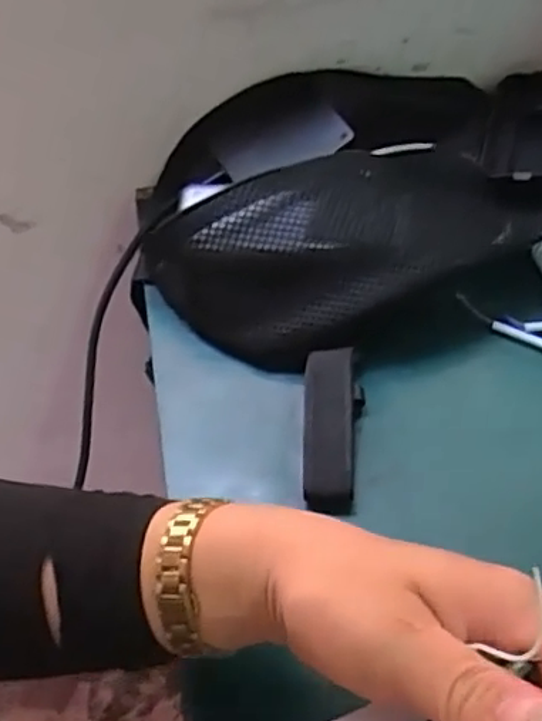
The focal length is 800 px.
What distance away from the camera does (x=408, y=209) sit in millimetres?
443

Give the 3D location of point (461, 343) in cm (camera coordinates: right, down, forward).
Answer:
(11.3, -1.0, 46.6)

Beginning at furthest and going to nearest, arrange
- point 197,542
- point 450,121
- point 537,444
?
point 450,121, point 537,444, point 197,542

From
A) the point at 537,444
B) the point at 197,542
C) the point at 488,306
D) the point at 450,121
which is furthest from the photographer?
the point at 450,121

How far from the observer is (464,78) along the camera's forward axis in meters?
0.534

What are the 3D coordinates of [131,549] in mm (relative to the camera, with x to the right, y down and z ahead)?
(-51, 70, 298)

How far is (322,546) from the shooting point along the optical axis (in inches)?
10.05

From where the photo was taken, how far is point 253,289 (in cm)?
43.6

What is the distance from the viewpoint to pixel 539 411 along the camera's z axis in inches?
16.74

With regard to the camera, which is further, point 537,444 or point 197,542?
point 537,444

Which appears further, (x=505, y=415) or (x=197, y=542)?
(x=505, y=415)

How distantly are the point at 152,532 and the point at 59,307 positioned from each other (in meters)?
0.390

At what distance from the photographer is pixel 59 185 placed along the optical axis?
1.872 feet

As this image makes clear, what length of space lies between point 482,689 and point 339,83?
41.5cm

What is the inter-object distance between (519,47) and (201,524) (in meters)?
0.395

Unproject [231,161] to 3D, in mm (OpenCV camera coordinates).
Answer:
(-24, -126, 513)

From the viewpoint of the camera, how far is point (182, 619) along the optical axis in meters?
0.283

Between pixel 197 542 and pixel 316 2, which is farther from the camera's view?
pixel 316 2

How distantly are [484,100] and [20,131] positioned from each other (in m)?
0.307

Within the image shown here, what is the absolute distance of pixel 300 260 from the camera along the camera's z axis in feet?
1.441

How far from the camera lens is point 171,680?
115.4 centimetres

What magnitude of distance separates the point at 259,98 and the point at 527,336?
22.6cm

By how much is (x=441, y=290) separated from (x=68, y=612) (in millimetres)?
263
